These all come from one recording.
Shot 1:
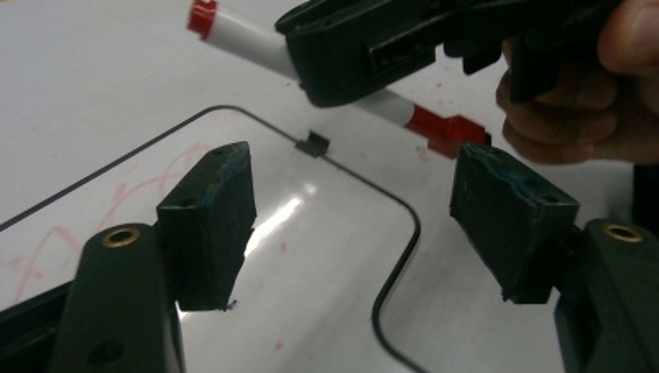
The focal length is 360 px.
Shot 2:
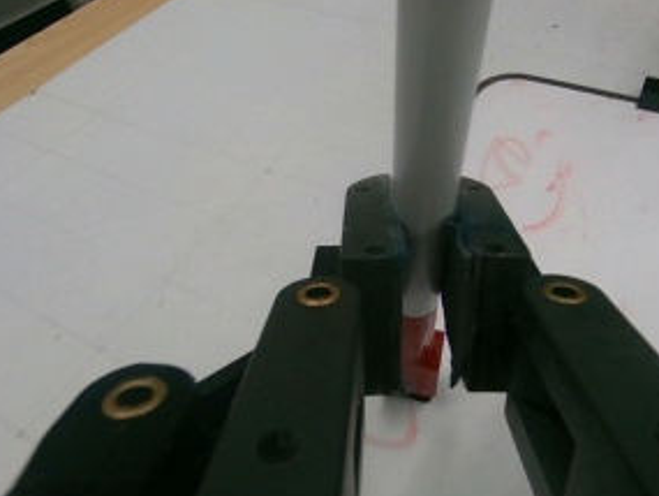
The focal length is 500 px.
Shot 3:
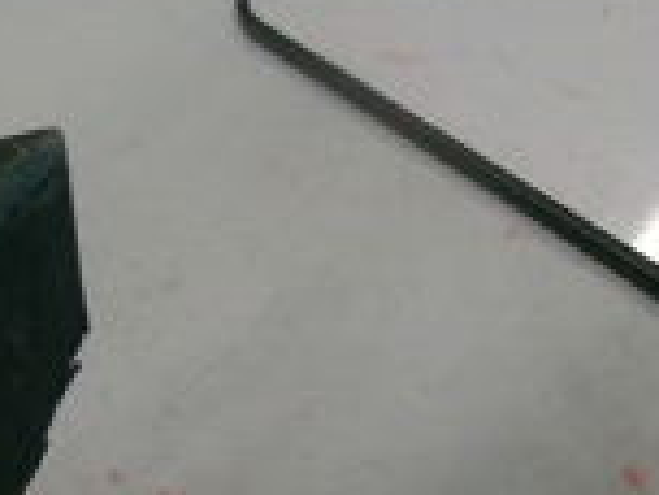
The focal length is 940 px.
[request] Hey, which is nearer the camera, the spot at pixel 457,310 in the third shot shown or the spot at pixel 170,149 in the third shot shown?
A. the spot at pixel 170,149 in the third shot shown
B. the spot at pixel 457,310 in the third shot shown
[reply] B.
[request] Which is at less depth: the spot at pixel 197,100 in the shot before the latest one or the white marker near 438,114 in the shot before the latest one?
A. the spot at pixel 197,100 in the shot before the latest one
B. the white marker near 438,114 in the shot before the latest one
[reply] B.
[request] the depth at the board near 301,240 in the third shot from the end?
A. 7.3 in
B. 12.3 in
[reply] A.
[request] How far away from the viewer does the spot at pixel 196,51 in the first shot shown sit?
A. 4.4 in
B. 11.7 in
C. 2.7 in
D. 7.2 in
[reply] B.
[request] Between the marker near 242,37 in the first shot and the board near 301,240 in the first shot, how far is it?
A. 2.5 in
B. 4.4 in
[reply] B.
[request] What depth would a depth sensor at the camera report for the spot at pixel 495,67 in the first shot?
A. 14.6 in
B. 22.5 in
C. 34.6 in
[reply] A.
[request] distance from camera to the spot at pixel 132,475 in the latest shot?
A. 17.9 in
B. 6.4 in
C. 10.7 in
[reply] B.
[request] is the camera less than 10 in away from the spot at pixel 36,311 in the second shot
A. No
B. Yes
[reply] B.
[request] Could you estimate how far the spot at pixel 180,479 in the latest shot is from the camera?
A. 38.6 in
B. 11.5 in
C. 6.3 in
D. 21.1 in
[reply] C.
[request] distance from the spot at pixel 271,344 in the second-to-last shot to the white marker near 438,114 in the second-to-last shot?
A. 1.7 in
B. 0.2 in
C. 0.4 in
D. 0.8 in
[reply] A.
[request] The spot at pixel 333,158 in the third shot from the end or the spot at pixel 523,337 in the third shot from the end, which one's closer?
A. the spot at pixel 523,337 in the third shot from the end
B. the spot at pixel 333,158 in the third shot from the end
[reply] A.
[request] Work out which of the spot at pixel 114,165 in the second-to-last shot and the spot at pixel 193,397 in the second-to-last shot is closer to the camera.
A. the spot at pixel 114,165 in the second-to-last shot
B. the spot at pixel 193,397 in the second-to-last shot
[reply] B.
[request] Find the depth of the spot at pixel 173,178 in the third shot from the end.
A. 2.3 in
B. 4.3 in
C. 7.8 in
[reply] C.
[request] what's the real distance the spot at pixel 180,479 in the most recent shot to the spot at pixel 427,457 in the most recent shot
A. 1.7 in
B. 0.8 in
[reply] A.
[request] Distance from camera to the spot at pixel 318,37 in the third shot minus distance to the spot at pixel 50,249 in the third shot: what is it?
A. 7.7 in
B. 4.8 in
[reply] B.
